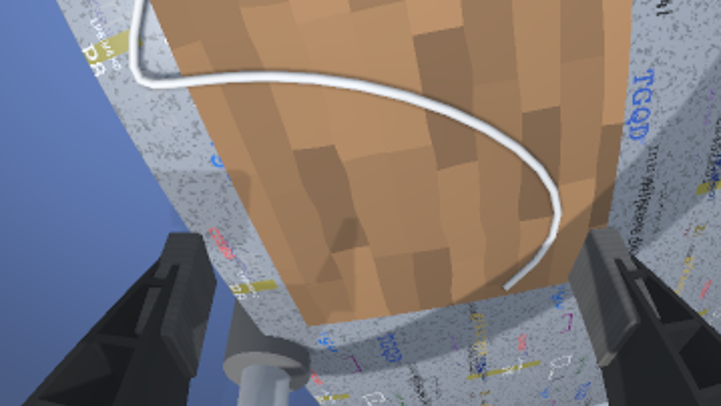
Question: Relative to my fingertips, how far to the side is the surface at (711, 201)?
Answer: right: 30.9 centimeters

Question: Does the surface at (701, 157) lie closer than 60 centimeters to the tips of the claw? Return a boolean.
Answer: true

